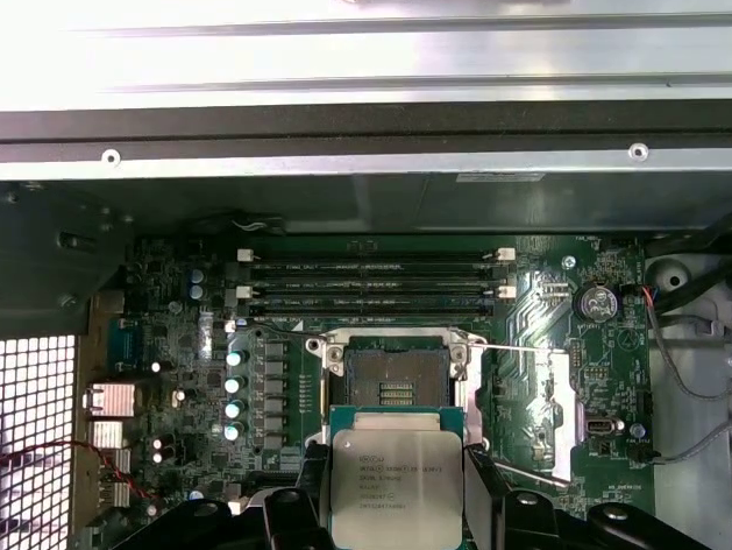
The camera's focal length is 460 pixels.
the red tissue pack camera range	not in the image
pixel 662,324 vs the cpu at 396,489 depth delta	12.7cm
